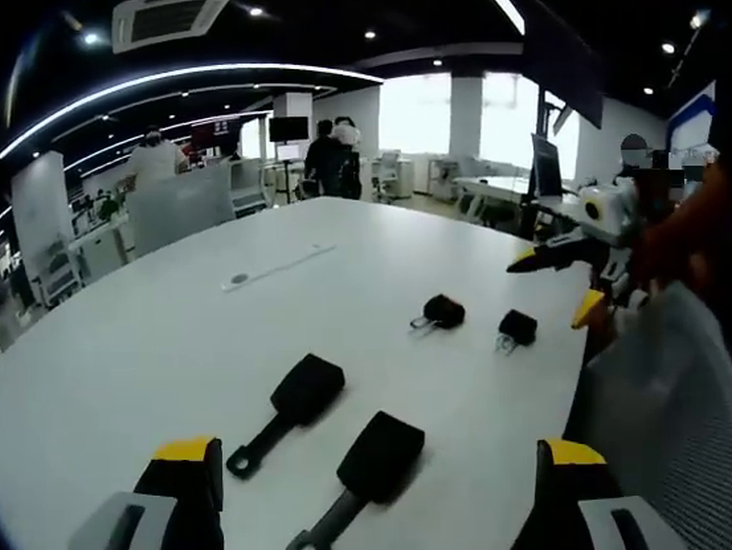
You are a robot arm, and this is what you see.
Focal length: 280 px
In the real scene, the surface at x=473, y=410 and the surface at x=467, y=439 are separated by 4cm, point to point.
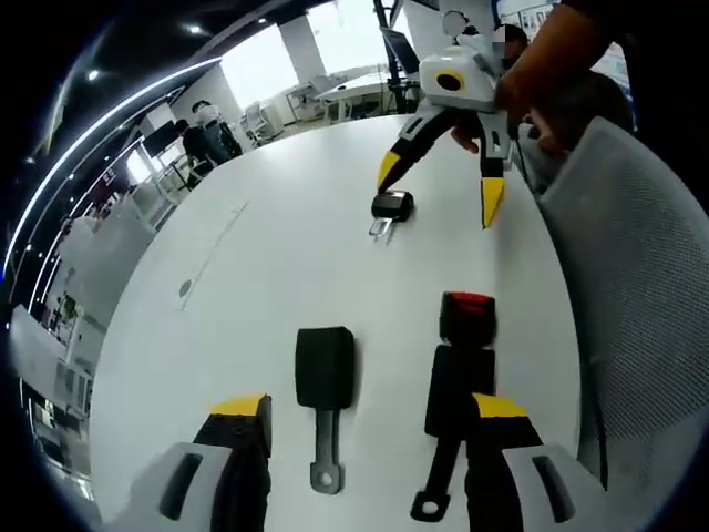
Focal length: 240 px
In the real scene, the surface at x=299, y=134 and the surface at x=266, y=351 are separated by 74cm, point to point.
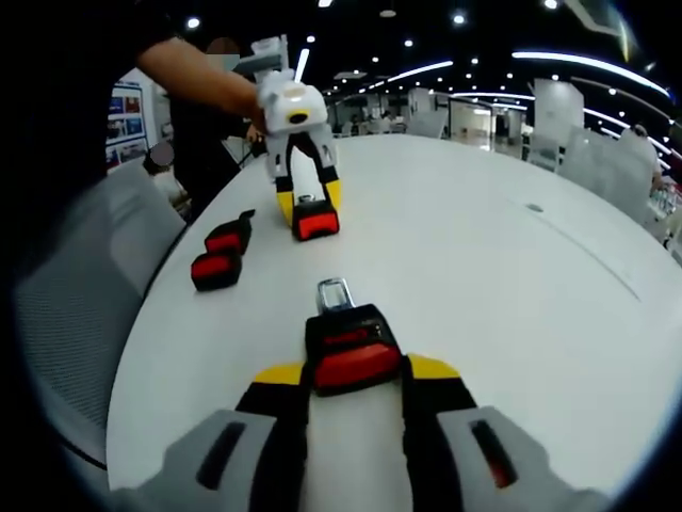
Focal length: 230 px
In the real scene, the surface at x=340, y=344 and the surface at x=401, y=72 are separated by 666cm, point to point.
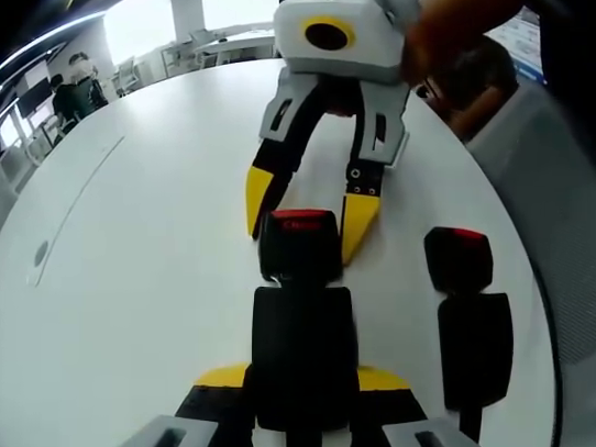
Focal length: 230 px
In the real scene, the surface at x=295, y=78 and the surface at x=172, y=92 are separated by 44cm, point to point.
